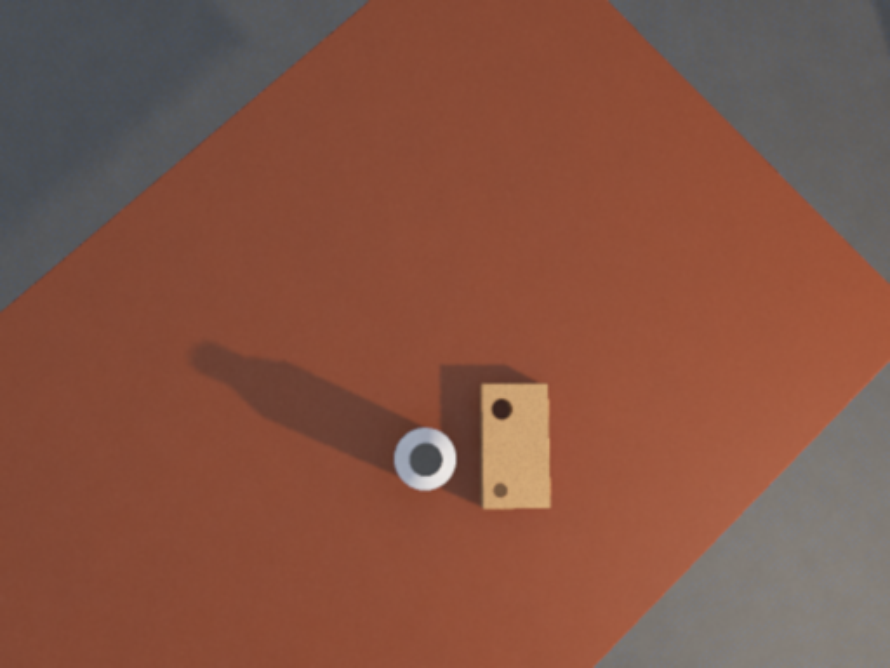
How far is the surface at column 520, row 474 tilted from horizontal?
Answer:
0°
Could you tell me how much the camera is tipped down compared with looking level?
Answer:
82°
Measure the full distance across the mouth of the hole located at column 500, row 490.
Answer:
1.5 cm
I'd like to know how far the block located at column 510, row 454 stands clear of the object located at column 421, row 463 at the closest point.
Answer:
3.1 cm
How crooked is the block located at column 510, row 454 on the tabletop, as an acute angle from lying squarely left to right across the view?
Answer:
90°
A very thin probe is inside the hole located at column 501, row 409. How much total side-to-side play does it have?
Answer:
2.2 cm
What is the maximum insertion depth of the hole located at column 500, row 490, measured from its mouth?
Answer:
0.8 cm
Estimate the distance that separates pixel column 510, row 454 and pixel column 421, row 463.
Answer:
13.0 cm
